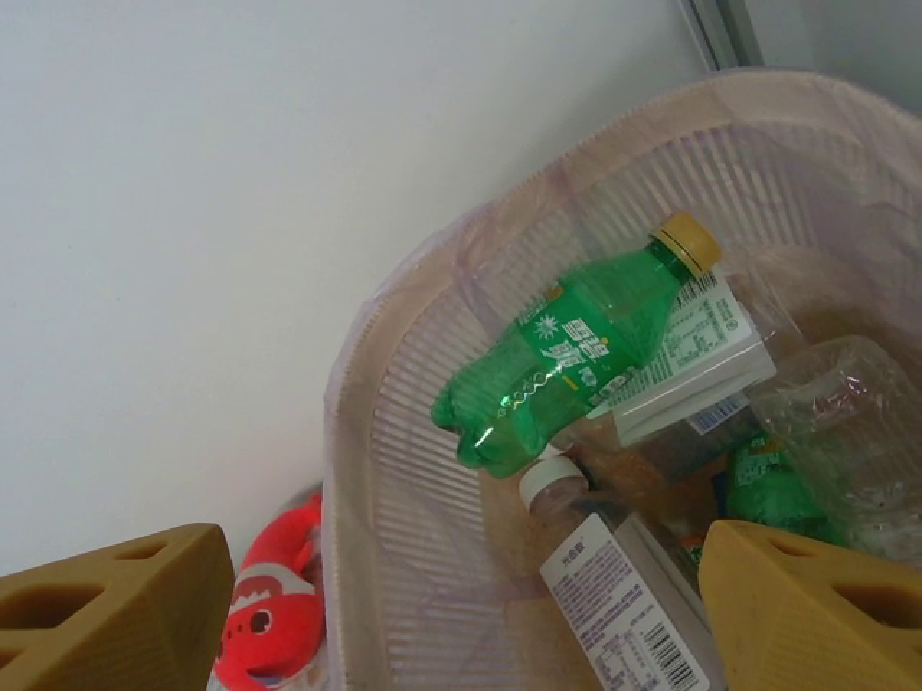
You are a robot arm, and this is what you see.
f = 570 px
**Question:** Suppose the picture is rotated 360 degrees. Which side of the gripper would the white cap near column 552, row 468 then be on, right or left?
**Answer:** Right

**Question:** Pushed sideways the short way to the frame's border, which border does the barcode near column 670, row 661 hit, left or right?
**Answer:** Right

